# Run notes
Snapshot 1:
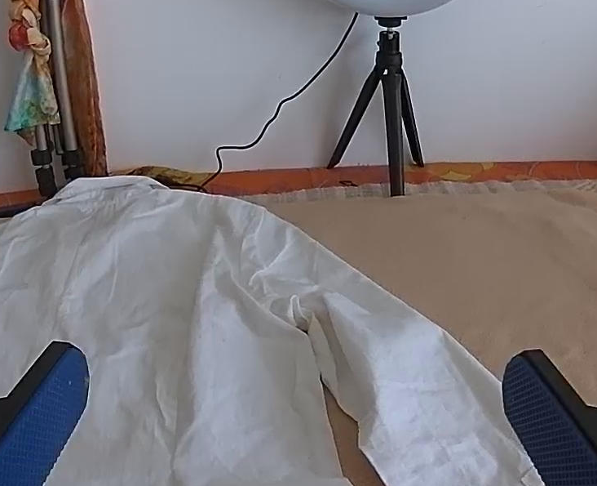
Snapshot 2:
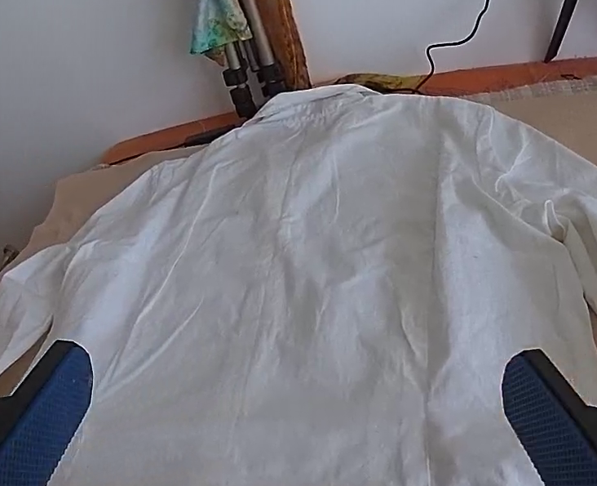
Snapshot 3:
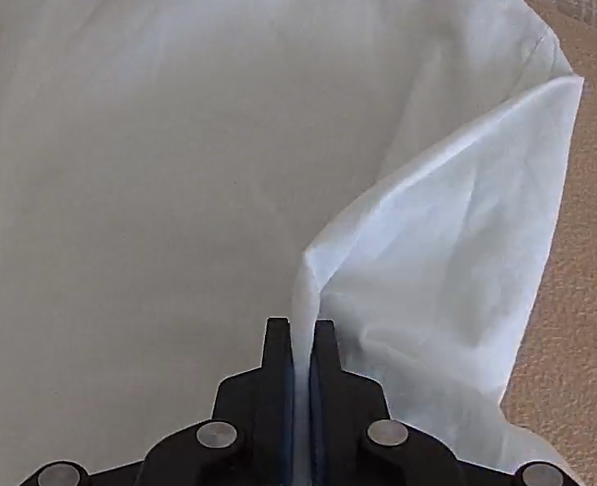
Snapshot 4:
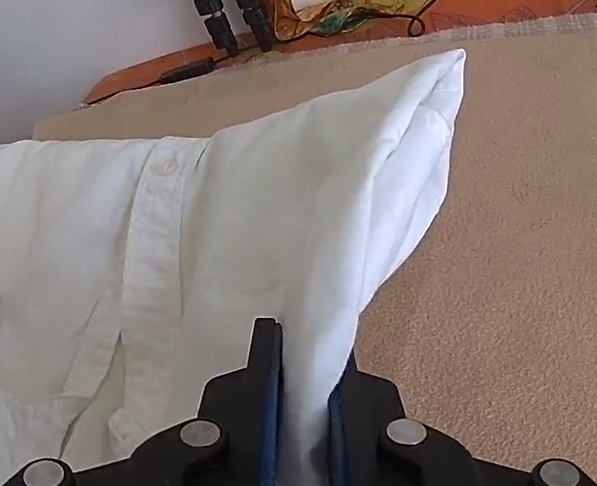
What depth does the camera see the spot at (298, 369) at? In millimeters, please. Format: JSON {"value_mm": 99}
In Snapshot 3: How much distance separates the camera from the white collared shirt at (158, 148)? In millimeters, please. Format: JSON {"value_mm": 183}
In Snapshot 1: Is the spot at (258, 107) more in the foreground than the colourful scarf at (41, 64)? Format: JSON {"value": false}
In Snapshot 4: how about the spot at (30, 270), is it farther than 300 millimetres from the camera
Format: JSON {"value": false}
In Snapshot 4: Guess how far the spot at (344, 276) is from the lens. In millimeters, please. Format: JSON {"value_mm": 107}
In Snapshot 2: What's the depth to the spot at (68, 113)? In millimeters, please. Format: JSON {"value_mm": 722}
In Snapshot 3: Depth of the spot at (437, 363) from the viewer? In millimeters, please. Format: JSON {"value_mm": 130}
